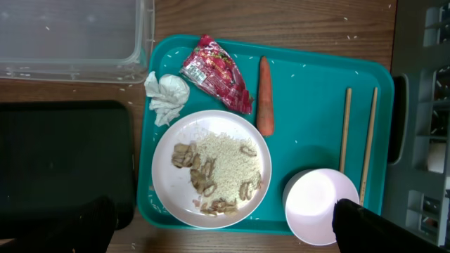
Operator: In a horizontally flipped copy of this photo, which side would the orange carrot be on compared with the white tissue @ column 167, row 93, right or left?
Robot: left
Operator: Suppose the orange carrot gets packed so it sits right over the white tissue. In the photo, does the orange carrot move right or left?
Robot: left
